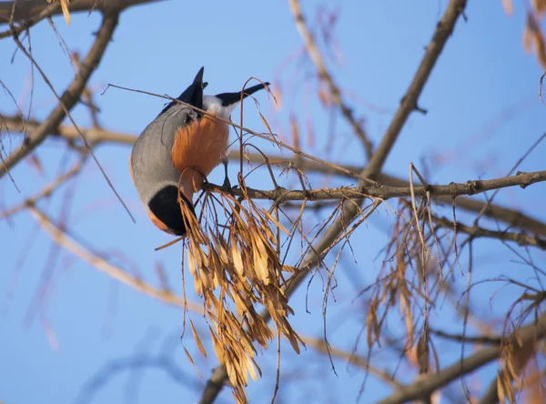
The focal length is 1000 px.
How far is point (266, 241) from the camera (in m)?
0.532
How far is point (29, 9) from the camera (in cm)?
64.2
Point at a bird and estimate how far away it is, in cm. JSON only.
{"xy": [182, 153], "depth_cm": 75.3}
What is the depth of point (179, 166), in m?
0.754
